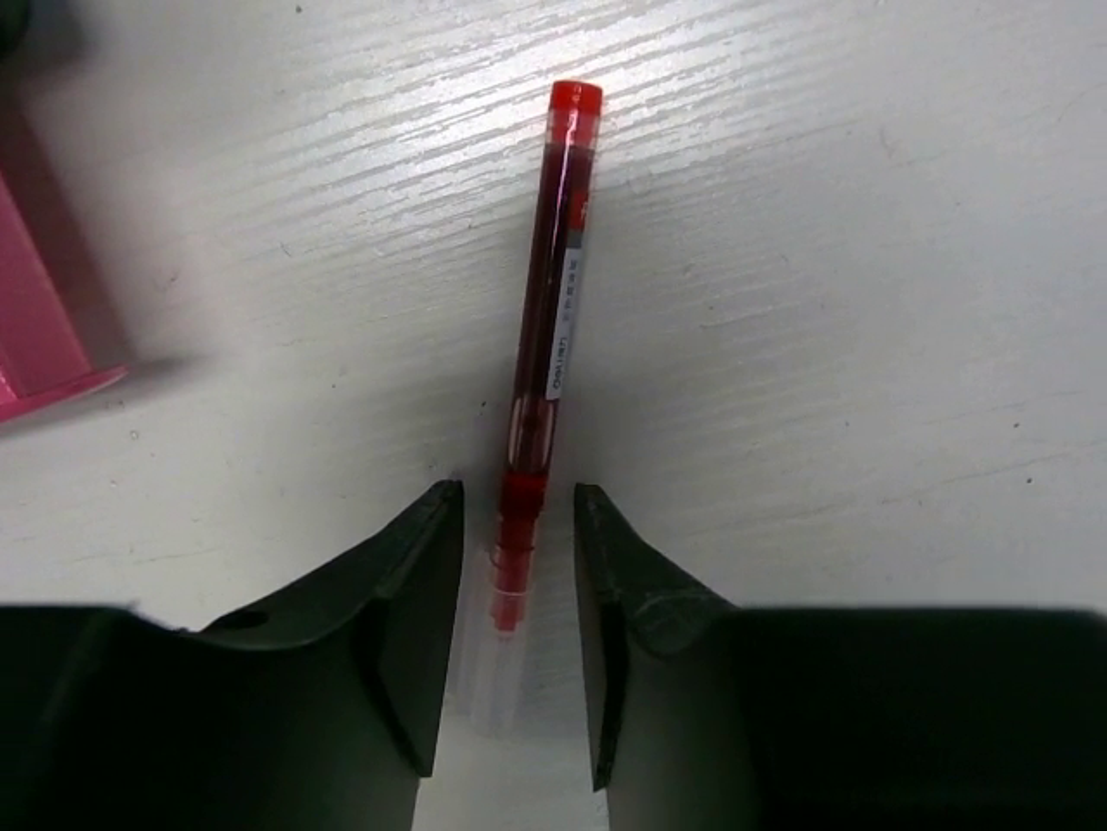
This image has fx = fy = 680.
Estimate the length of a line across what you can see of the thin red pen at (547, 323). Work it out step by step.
Physical span ≈ 14.8 cm
Edges: (496, 728), (579, 82)
Apparent span = √((579 - 496)² + (728 - 82)²) = 651 px
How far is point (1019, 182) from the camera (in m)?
0.128
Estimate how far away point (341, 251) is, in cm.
13.7
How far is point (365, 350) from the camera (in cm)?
14.3
